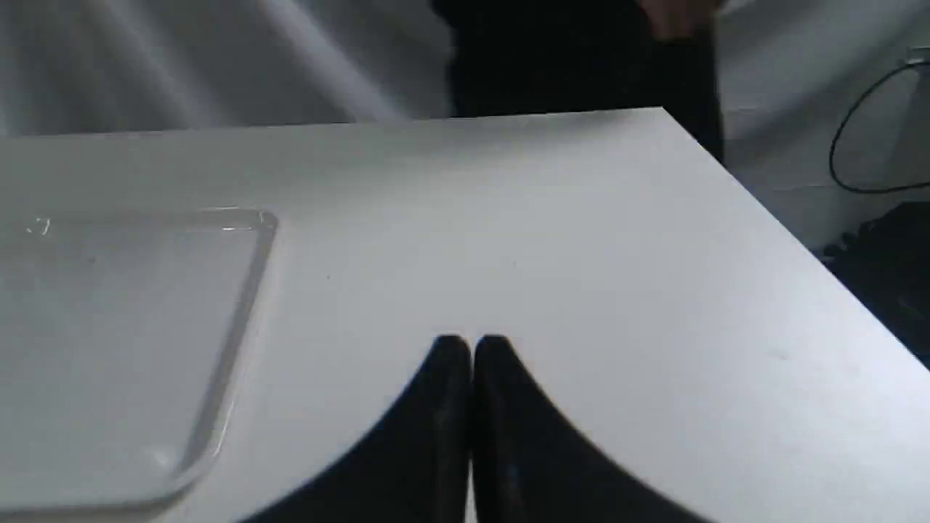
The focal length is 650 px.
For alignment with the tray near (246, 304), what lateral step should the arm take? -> Left 14.2 centimeters.
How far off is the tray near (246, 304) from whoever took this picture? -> ~40.9 centimeters.
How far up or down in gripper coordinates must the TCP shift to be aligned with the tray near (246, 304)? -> Down 11.6 centimeters.
